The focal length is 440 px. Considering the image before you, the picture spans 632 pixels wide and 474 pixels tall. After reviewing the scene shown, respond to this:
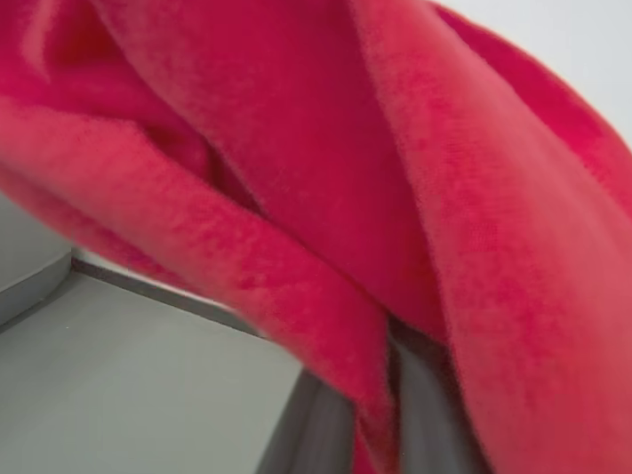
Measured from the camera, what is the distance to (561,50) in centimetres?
38.6

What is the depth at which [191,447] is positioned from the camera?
65.6cm

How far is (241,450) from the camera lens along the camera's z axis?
66.0 centimetres

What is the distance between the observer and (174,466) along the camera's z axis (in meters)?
0.649

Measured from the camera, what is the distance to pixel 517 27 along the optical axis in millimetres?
399

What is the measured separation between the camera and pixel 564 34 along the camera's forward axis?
37.9cm

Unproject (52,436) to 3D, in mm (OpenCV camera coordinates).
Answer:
(-419, 318, 716)

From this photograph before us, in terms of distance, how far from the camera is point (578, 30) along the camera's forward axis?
37.2 centimetres

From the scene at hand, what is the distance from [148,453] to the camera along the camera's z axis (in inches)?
25.32

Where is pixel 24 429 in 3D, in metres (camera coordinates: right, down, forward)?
(-0.476, 0.316, 0.735)

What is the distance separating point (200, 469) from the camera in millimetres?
639
